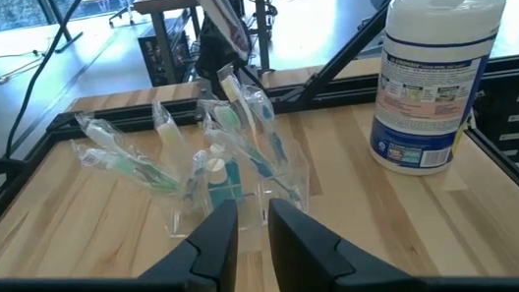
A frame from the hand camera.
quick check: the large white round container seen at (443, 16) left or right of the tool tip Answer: I'm going with right.
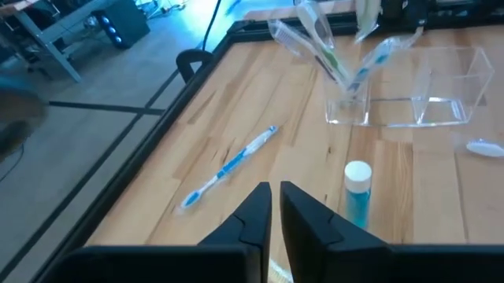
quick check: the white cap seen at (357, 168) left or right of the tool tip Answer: I'm going with right.
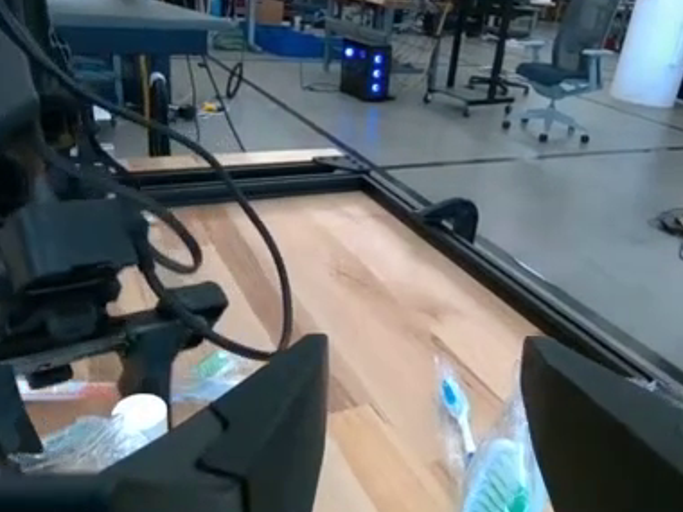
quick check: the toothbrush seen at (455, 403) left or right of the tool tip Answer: I'm going with right.
